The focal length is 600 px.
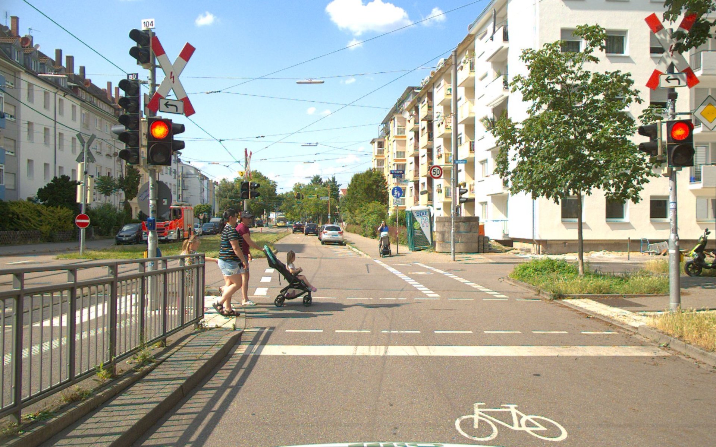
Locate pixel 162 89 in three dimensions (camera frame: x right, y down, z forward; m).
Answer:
(-3.39, -2.09, 10.10)

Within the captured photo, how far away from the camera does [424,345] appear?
24.5ft

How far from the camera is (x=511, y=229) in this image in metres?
35.5

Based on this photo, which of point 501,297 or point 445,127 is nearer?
point 501,297

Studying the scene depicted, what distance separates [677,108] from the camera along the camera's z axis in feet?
105

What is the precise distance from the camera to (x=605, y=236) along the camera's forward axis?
31.6m

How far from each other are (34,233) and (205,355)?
41.4m

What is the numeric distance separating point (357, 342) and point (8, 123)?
170 ft

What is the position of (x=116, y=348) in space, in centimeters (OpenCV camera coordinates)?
(-213, 105, 517)

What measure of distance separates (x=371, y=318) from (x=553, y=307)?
12.1 feet

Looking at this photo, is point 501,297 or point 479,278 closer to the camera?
point 501,297

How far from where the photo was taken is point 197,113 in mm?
10559

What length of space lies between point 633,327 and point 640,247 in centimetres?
2578

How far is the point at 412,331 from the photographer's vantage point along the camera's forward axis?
835 cm

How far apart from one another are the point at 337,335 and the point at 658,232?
2863 centimetres

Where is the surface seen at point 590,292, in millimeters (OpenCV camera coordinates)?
(4699, 1444, 12486)

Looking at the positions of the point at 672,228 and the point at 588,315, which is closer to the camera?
the point at 588,315

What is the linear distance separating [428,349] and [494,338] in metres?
1.13

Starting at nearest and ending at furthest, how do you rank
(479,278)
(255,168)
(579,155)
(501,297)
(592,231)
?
1. (501,297)
2. (579,155)
3. (479,278)
4. (255,168)
5. (592,231)

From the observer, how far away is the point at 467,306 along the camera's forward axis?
11.0 m

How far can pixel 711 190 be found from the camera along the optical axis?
32022 millimetres

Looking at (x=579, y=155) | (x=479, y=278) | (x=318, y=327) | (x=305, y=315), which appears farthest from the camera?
(x=479, y=278)

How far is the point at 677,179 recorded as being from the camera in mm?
31871
